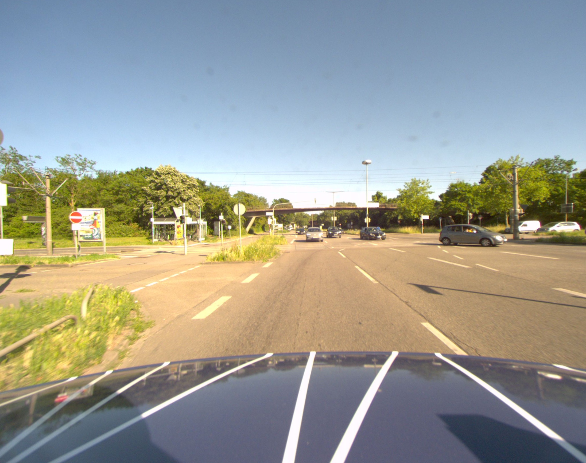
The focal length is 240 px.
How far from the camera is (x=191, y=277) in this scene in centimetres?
945

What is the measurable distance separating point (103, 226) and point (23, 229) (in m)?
41.9

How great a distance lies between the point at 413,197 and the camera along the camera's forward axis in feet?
145

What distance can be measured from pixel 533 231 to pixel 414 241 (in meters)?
21.8

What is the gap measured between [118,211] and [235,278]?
3728cm

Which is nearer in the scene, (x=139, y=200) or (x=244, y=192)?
(x=139, y=200)

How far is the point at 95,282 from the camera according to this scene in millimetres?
9020

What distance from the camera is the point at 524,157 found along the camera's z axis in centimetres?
3438

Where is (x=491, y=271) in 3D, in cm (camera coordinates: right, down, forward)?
(694, 138, 788)

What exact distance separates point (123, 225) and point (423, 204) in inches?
1944

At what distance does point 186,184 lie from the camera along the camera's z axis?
3834 centimetres

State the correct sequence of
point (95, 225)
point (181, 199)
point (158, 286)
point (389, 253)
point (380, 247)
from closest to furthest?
1. point (158, 286)
2. point (389, 253)
3. point (95, 225)
4. point (380, 247)
5. point (181, 199)

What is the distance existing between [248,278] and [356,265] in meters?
4.56

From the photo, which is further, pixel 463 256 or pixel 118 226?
pixel 118 226

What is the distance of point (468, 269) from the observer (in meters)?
8.46

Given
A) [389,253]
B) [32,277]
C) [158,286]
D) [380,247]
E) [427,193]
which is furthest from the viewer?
[427,193]

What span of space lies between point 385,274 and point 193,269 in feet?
26.8

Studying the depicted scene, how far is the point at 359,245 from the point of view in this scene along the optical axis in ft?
69.8

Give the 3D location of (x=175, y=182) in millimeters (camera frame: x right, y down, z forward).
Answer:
(-16129, -6791, 35704)

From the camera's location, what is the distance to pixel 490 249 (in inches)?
569

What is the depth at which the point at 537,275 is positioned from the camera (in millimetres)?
6899

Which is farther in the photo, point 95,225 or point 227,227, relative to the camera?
point 227,227

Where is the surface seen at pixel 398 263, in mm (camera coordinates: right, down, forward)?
(4801, 1417, 10526)
